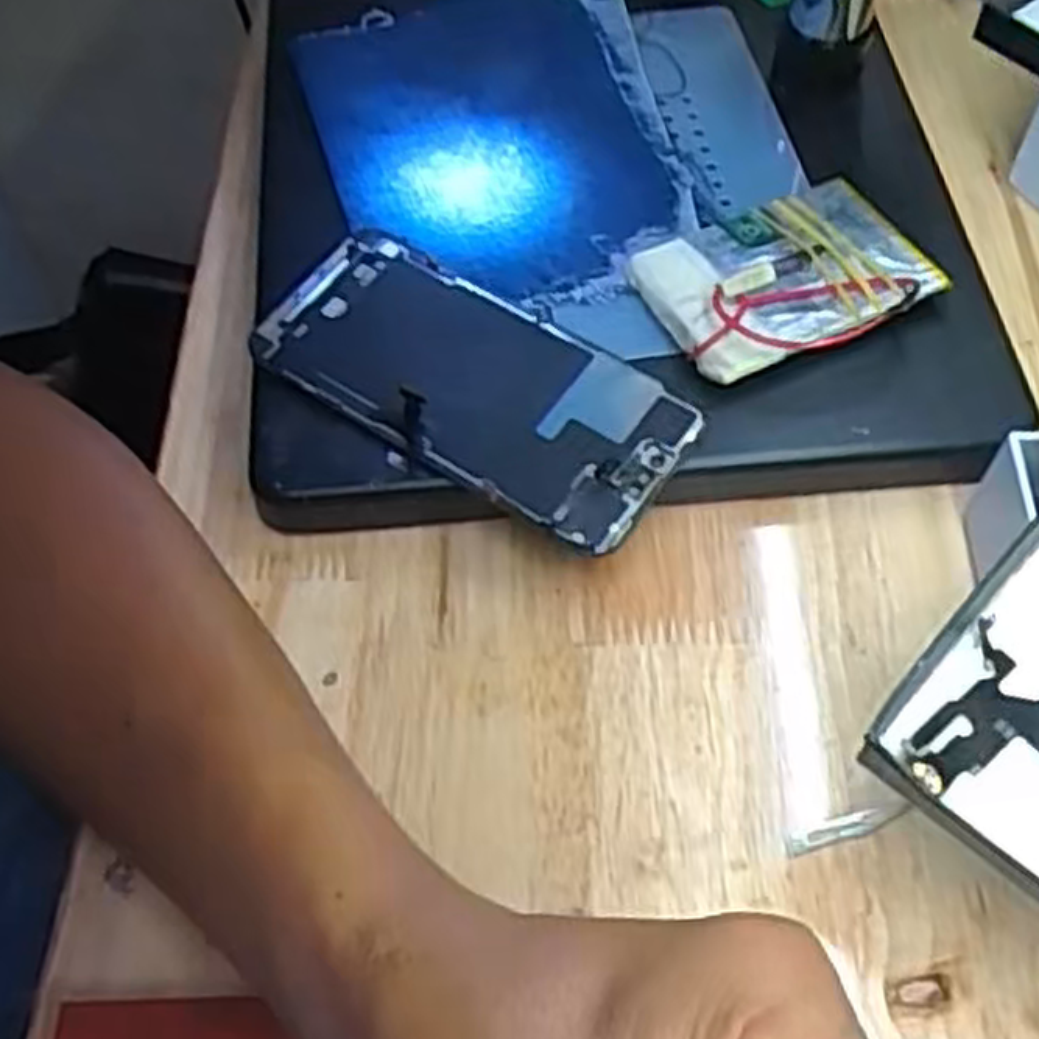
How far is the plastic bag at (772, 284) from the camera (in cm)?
40.9
